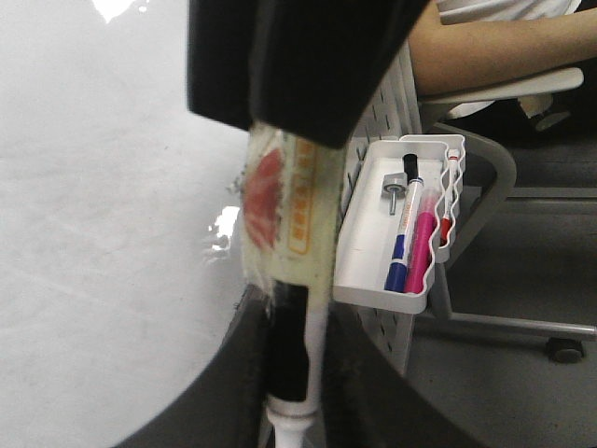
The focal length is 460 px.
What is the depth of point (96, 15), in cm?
25.3
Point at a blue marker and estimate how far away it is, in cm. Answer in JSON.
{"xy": [403, 233], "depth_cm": 42.6}
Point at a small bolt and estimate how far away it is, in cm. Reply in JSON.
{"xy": [394, 187], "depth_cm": 46.7}
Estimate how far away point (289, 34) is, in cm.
7.4
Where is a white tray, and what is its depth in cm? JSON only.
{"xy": [359, 280], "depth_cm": 41.1}
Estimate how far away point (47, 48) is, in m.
0.23
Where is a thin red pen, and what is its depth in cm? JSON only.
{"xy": [450, 201], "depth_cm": 46.7}
